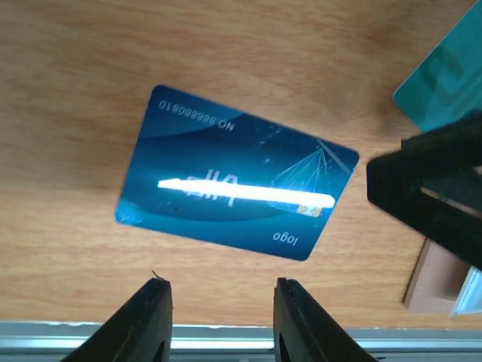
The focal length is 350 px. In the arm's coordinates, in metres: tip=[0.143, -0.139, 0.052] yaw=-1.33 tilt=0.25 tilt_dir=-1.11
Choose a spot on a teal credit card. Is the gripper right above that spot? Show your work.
Teal credit card: at (220, 174)
Where the gripper would land: (195, 216)
Gap right in the picture ≈ 0.010 m
Gap up in the picture ≈ 0.016 m
Picture right, in the arm's axes = (cos(yaw), sin(yaw)) = (cos(-1.33), sin(-1.33)) = (0.238, -0.971)
Picture up, in the arm's axes = (-sin(yaw), cos(yaw)) = (0.971, 0.238)
Move = gap right × picture right + gap up × picture up = 0.010 × (0.238, -0.971) + 0.016 × (0.971, 0.238) = (0.018, -0.006) m
Goal = tip + move = (0.143, -0.139) + (0.018, -0.006) = (0.161, -0.145) m
Distance to move = √(0.018² + (-0.006)²) = 0.019 m
Lined up (within 0.02 m)? 0.019 < 0.02, so yes
